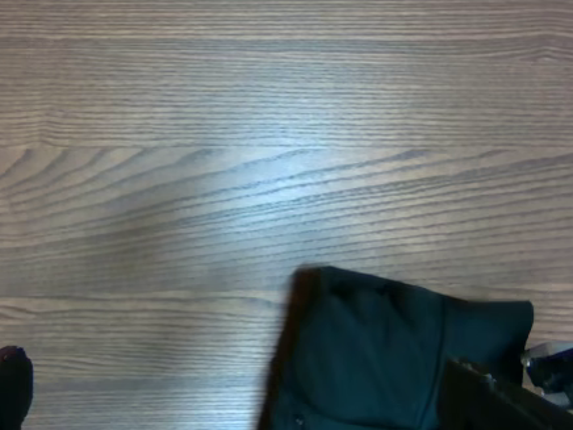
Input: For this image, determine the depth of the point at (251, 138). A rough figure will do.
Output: 360 millimetres
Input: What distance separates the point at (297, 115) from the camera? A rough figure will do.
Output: 367 millimetres
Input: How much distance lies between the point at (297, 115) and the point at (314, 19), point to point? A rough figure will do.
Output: 83 millimetres
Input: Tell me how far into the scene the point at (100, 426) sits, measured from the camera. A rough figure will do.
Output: 337 millimetres
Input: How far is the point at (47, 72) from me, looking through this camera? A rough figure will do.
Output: 329 millimetres
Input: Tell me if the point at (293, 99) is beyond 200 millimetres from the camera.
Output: yes
